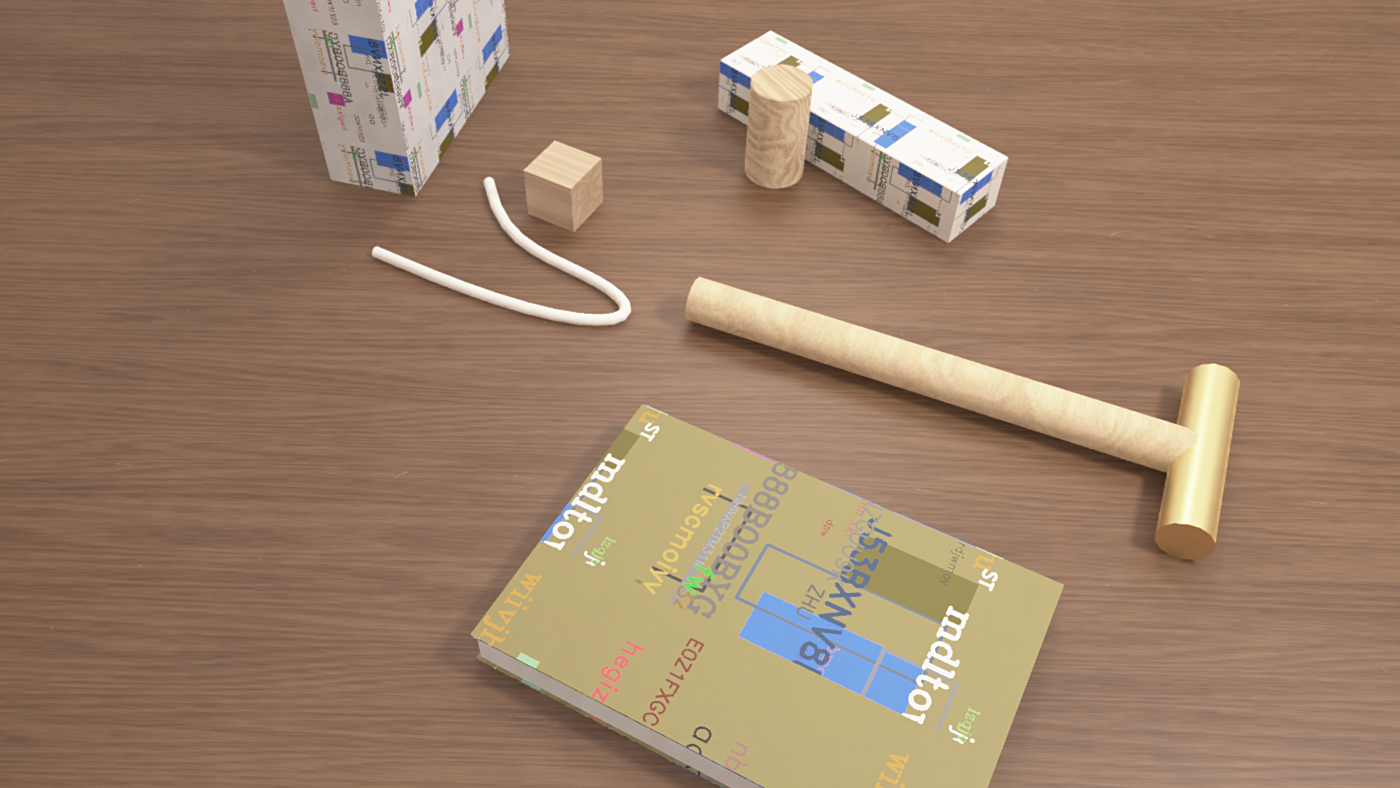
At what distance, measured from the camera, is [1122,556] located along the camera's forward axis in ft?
1.85

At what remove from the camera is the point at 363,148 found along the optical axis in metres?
0.70

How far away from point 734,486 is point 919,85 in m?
0.39

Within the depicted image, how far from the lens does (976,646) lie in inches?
19.95

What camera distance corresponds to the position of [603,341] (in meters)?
0.65

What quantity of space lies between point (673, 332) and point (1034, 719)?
10.97 inches

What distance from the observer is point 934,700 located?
49.0 centimetres

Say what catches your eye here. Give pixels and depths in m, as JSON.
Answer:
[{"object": "box", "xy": [877, 140], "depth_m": 0.711}]

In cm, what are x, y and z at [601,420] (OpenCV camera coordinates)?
(-5.1, 1.4, 61.1)

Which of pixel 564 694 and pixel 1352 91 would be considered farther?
pixel 1352 91

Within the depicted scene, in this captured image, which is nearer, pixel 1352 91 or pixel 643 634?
pixel 643 634

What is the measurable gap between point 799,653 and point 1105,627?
149 millimetres

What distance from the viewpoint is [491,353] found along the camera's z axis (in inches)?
25.20

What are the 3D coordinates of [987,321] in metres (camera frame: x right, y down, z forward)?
(0.164, -0.041, 0.667)

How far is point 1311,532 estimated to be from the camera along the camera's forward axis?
577 mm

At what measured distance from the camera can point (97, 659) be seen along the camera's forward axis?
51.5 cm

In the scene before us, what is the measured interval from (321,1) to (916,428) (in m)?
0.39

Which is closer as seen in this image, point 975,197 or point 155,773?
point 155,773
